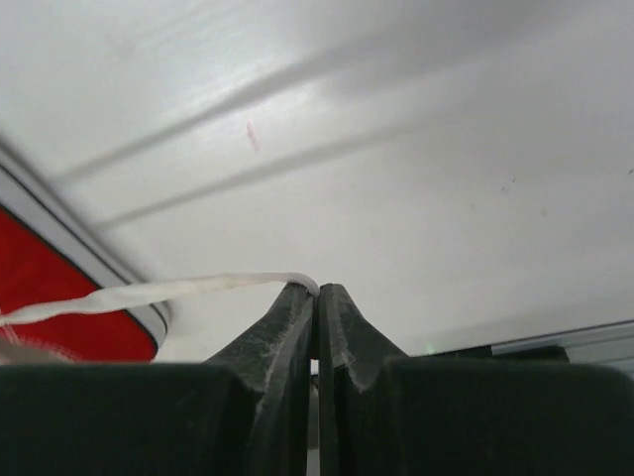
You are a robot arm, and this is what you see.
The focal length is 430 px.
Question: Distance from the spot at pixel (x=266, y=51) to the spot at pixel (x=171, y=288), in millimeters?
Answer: It comes to 167 mm.

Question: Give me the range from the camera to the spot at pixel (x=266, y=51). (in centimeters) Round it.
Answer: Close to 19 cm.

